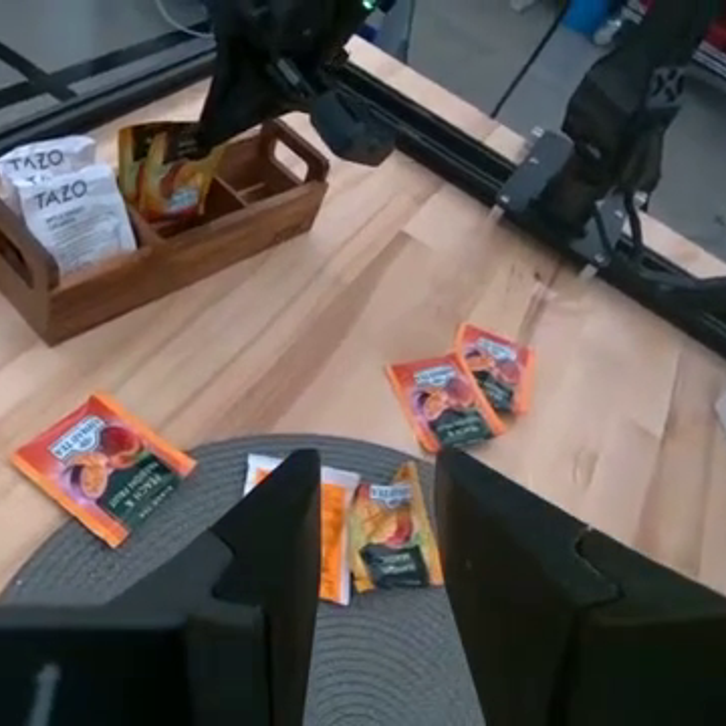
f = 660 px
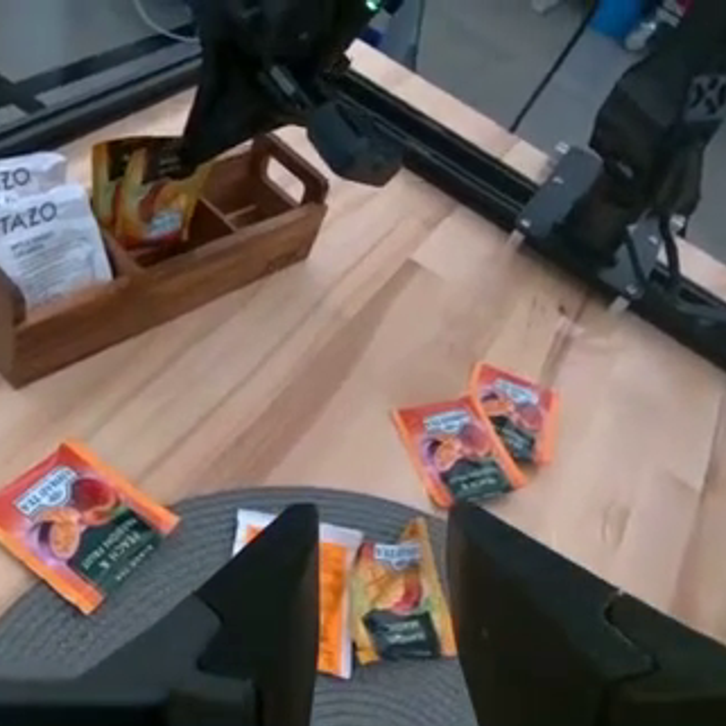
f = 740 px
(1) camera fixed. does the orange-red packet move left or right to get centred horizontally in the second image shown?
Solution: Right.
